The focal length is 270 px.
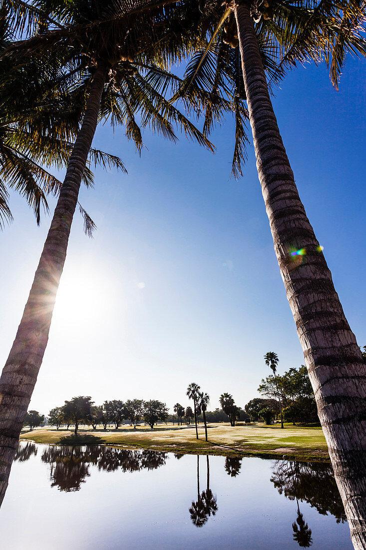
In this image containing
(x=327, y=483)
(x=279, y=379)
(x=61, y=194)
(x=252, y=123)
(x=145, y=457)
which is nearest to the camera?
(x=252, y=123)

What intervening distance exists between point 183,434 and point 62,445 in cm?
2615

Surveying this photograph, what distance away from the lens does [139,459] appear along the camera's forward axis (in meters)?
36.3

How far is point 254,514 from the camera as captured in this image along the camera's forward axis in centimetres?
1577

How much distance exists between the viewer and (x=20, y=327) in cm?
385

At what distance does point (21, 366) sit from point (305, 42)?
28.7ft

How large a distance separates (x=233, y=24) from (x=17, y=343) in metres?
8.46

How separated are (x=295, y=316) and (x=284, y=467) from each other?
31.4 meters

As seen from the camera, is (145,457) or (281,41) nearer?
(281,41)

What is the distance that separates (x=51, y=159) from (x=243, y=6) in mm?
7320

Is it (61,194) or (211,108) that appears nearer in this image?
(61,194)

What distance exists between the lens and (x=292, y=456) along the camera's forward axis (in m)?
29.6

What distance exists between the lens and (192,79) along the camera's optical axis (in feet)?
26.5

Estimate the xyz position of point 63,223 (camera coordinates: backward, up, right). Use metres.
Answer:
(-5.04, 0.95, -2.23)

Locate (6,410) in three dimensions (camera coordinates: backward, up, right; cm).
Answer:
(-330, -165, -215)

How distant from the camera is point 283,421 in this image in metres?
72.3

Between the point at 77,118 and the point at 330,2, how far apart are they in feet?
24.8

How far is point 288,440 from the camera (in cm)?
3869

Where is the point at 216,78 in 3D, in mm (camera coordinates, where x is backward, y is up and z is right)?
(-8344, 6053, 1031)

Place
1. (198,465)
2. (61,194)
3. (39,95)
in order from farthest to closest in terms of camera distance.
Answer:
1. (198,465)
2. (39,95)
3. (61,194)

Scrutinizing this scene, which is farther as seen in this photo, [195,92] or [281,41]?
[195,92]

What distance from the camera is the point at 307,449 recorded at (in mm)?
30891

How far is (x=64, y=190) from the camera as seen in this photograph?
18.0 feet
